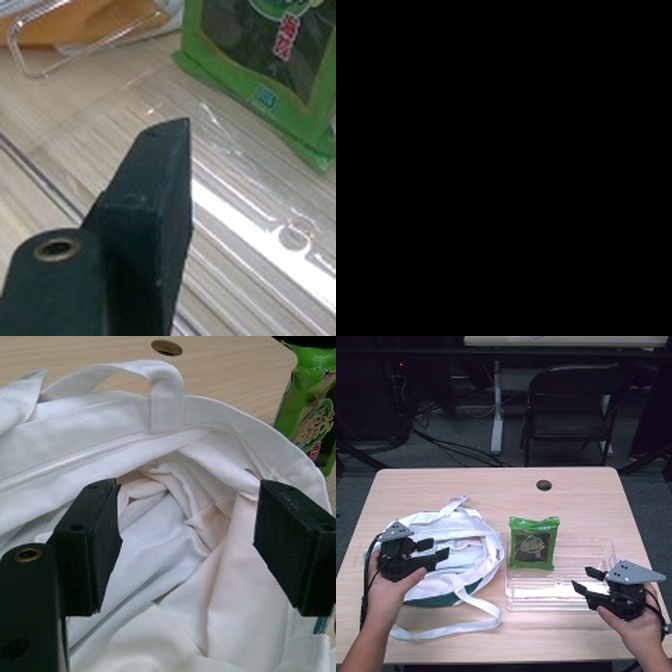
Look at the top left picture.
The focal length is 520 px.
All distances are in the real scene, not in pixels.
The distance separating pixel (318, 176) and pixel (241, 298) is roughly 0.07 metres.
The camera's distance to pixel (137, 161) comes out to 0.09 metres.
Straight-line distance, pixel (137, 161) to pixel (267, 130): 0.18 metres.
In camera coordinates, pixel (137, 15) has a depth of 0.30 metres.
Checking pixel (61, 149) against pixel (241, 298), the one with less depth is pixel (241, 298).
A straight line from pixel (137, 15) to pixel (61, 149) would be 0.09 metres long.
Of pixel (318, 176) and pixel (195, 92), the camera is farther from pixel (195, 92).
